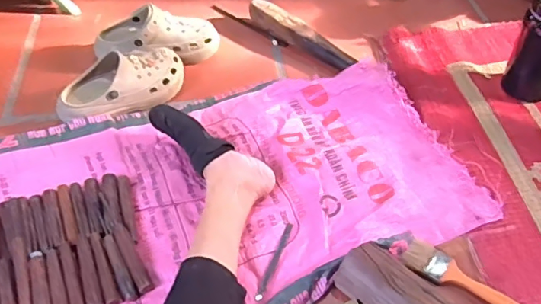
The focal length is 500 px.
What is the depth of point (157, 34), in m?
0.951
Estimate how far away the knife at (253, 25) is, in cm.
113.6
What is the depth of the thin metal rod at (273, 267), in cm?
72.9
